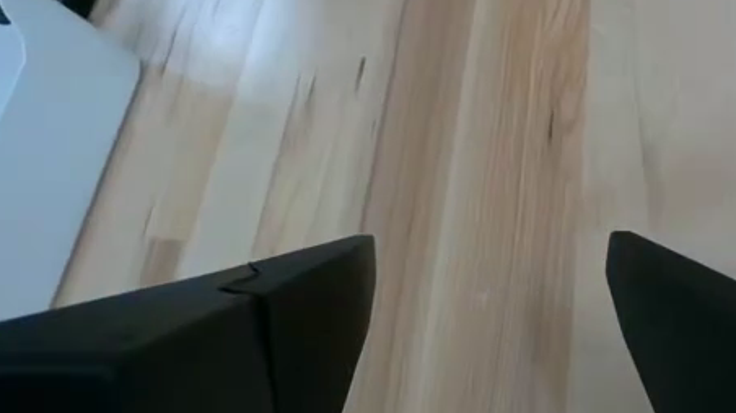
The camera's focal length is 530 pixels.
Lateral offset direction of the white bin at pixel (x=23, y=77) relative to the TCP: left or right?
Left.
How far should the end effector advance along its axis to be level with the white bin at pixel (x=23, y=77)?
7 inches.
